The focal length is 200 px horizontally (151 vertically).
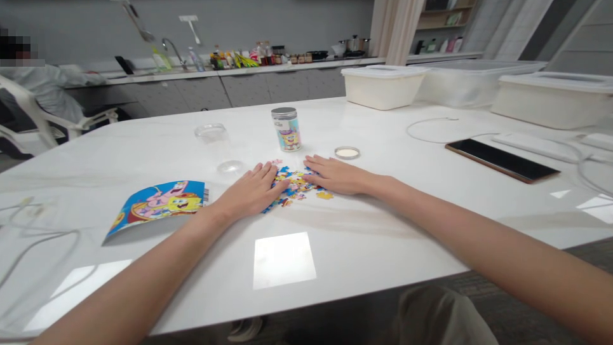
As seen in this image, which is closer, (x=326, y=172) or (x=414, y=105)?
(x=326, y=172)

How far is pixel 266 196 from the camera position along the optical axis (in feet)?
1.01

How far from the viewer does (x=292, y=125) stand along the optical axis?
411 mm

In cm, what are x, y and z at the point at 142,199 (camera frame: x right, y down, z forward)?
(-25.8, 5.4, 32.2)

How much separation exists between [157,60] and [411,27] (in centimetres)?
239.7

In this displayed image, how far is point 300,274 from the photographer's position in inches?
81.03

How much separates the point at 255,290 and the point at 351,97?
2195 mm

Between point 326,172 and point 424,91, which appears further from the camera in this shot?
point 424,91

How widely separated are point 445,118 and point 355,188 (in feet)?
1.64

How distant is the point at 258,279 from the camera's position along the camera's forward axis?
194.6 centimetres

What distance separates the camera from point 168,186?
1.120ft

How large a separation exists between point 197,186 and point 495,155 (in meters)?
0.57

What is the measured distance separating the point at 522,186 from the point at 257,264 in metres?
2.33

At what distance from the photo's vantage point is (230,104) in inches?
77.65

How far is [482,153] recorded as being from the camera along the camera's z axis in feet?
1.29

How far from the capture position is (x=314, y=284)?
2.06 m

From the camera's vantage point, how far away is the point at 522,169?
34.2 centimetres

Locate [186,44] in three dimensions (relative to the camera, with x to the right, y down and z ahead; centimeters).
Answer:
(-119.8, -170.3, 187.2)

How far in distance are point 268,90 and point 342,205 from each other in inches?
79.24

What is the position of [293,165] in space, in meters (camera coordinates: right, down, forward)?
(-0.028, -0.022, 0.416)
